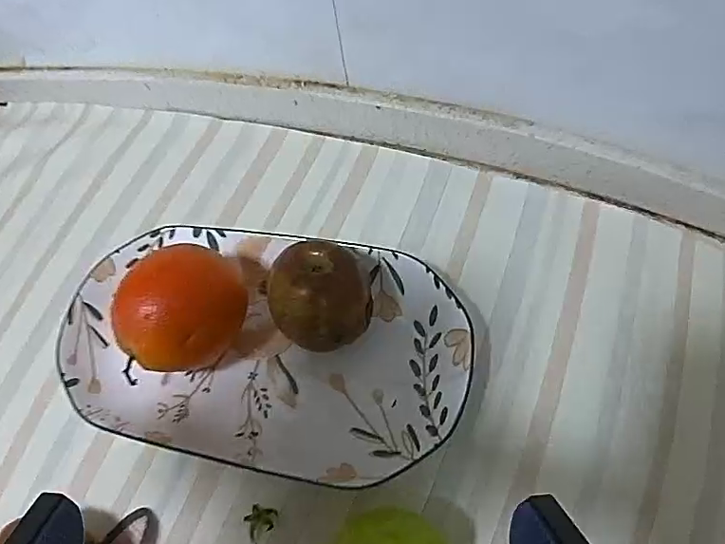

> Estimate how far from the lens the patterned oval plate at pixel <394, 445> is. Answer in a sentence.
In camera coordinates, the patterned oval plate at pixel <394, 445> has a depth of 32.9cm.
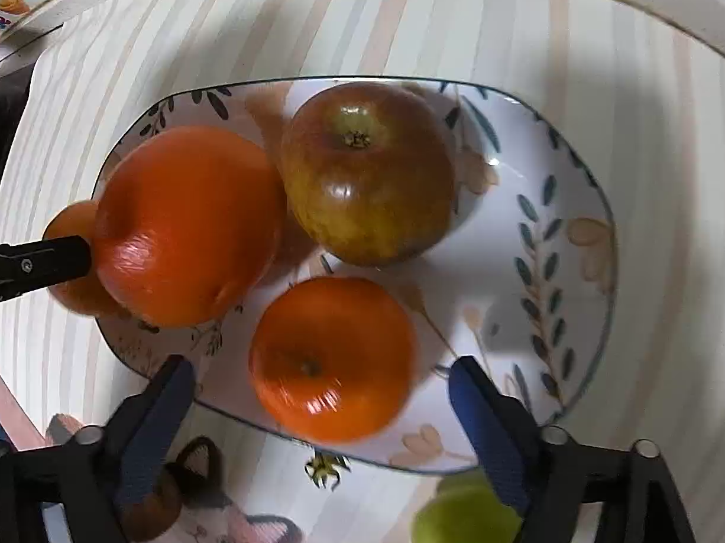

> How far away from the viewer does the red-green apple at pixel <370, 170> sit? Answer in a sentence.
Measured from the camera, the red-green apple at pixel <370, 170> is 10.1cm away.
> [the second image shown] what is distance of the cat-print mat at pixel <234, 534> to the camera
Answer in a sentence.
Seen from the camera, the cat-print mat at pixel <234, 534> lies at a depth of 18.1cm.
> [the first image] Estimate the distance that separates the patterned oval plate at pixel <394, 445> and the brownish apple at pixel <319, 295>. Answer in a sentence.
The distance separating the patterned oval plate at pixel <394, 445> and the brownish apple at pixel <319, 295> is roughly 9.6cm.
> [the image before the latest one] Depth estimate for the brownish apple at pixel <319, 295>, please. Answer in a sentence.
The camera sees the brownish apple at pixel <319, 295> at a depth of 32.8cm.
